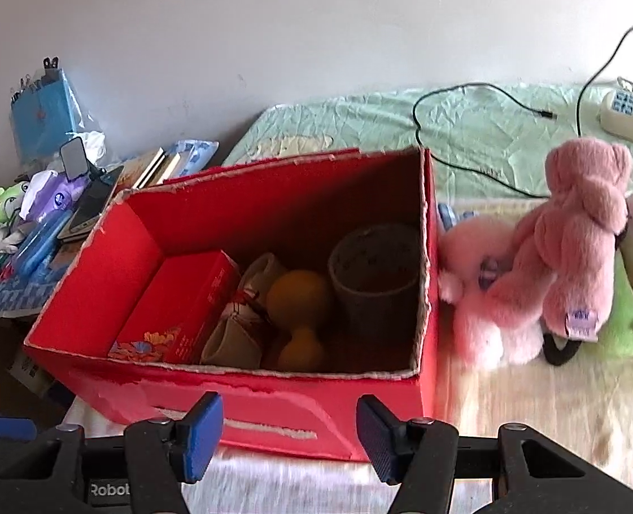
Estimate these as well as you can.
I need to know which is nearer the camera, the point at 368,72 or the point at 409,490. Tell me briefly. Pretty sure it's the point at 409,490.
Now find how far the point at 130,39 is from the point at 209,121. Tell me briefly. roughly 21.0cm
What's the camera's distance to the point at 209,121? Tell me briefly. Its depth is about 69.7cm.
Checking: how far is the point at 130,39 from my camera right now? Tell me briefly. Close to 60.4cm.
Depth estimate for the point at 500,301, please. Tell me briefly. Close to 23.5cm.
